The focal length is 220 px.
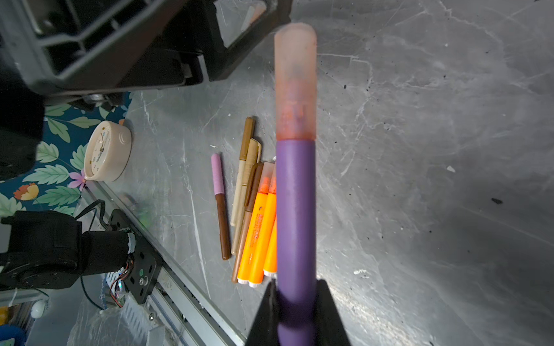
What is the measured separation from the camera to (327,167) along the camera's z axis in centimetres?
23.0

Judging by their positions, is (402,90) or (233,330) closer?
(402,90)

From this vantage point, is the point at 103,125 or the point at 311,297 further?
the point at 103,125

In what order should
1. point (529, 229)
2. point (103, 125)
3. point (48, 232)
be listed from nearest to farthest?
point (529, 229), point (48, 232), point (103, 125)

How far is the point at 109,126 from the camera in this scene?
49.7 centimetres

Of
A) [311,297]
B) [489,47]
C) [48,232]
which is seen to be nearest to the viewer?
[311,297]

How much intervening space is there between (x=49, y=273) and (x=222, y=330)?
231 mm

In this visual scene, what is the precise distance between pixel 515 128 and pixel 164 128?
49.6 centimetres

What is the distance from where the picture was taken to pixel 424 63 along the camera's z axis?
0.192 meters

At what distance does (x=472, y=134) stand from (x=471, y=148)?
0.011m

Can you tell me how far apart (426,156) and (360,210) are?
0.239 feet

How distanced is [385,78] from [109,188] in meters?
0.598

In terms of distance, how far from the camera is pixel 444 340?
0.152 metres

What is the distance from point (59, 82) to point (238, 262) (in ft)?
0.725

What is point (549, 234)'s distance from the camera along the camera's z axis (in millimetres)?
129

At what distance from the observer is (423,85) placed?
0.620 feet

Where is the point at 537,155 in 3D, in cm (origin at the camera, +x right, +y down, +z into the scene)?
(18.6, -1.2, 13.8)

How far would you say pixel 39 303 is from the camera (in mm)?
575

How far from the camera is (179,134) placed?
1.347 ft

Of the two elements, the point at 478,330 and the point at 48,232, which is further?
the point at 48,232

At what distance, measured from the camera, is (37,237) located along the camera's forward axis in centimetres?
31.0

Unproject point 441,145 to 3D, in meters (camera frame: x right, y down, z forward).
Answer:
(0.141, -0.022, 0.173)

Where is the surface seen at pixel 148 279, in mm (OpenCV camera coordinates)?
(-194, 153, 356)
